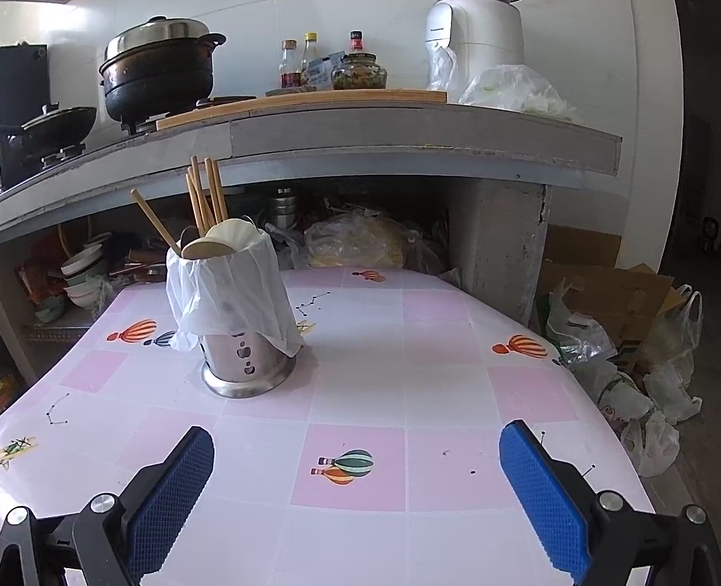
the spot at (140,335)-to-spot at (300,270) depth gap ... 175 mm
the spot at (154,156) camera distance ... 468 mm
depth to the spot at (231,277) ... 317 mm
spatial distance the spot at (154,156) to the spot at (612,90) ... 1296 mm
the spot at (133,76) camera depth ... 535 mm
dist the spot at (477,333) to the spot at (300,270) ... 348 mm
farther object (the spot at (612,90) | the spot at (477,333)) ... The spot at (612,90)
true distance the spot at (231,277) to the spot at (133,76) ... 620 mm
